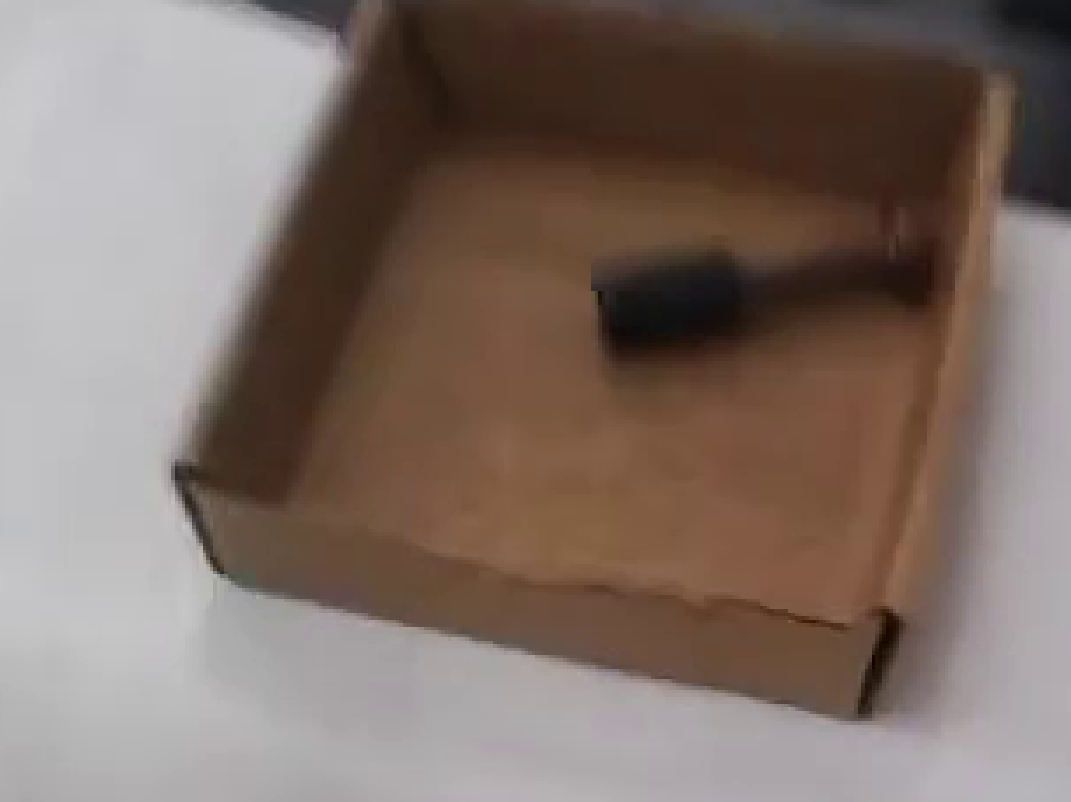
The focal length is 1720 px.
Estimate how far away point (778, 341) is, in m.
0.414
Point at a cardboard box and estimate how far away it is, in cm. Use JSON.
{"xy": [421, 446], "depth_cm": 40.5}
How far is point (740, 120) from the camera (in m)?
0.431
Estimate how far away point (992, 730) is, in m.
0.355
